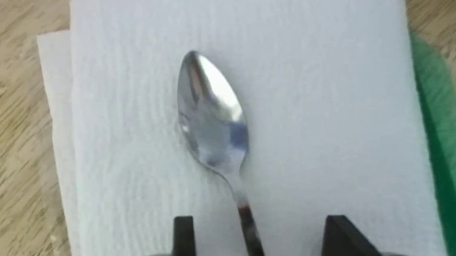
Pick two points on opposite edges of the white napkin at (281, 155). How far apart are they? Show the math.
True span ≈ 15.4 cm
Endpoints: (60, 188), (424, 135)
Span in the image = √((424 - 60)² + (188 - 135)²) = 368 px
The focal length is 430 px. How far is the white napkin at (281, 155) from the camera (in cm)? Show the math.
Distance = focal length × true span / span in the image = 430 × 15.4 / 368 = 18.0 cm
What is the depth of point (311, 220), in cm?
17.6
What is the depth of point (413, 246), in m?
0.173
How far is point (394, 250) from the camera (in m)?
0.173
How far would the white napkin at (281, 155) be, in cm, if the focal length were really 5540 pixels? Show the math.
Distance = focal length × true span / span in the image = 5540 × 15.4 / 368 = 231.8 cm
